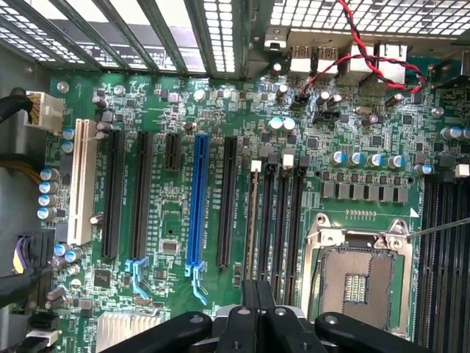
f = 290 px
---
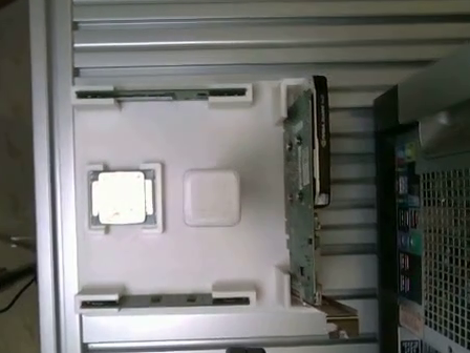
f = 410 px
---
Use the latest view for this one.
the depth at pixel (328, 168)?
285 millimeters
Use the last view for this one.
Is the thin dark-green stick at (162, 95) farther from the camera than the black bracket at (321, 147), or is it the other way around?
the thin dark-green stick
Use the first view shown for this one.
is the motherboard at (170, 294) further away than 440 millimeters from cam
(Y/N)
N
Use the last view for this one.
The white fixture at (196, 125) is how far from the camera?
351 millimeters
